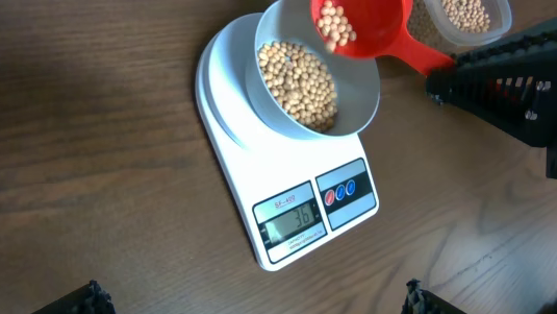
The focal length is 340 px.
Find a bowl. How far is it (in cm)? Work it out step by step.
Pixel: (285, 25)
Edge pixels: (255, 35), (363, 129)
Apparent span = sqrt((363 - 255)^2 + (129 - 35)^2) = 143 px
True span: about 12.1 cm
Depth = focal length * true span / apparent span = 340 * 12.1 / 143 = 28.8 cm
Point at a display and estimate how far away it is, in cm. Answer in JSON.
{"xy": [297, 218], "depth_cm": 31.2}
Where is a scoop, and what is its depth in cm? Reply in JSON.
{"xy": [378, 17], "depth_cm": 22.5}
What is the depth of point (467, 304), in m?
0.423
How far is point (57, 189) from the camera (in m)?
0.248
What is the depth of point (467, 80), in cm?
20.9
